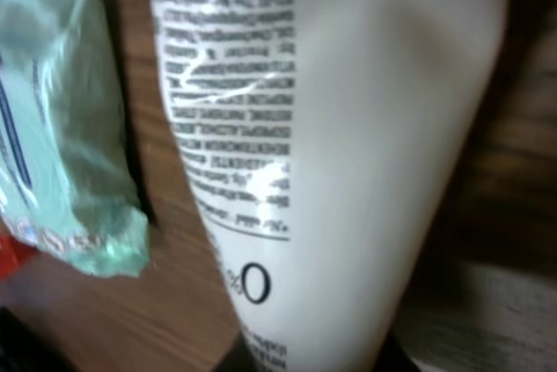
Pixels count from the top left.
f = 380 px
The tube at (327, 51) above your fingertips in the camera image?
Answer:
yes
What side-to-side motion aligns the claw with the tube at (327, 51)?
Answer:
right by 0.2 cm
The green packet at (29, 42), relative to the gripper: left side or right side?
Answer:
left
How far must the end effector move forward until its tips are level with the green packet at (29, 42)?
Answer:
5.6 cm
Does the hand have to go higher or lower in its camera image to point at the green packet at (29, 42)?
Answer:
up
